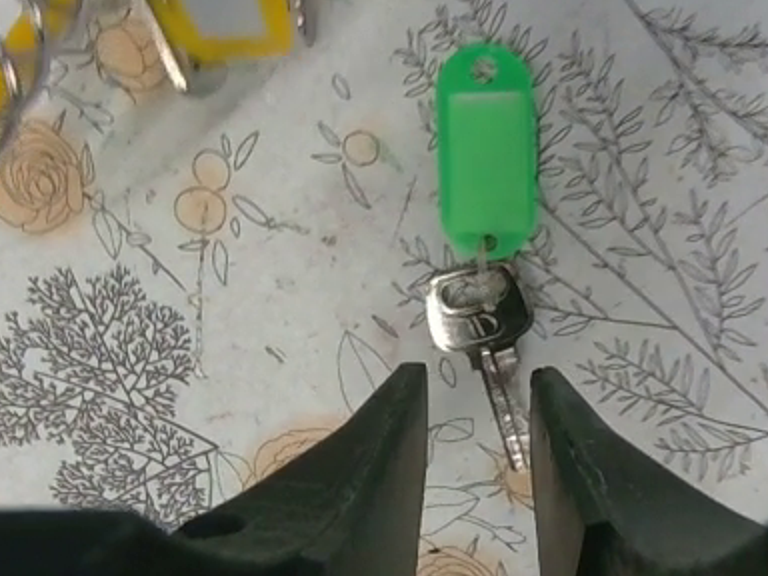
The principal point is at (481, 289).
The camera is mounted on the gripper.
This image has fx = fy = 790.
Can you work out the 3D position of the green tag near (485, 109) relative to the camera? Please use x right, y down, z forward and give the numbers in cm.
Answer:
[0.1, -4.0, 17.4]
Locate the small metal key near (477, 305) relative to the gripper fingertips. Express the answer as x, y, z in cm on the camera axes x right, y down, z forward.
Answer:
[0.0, -1.5, 3.7]
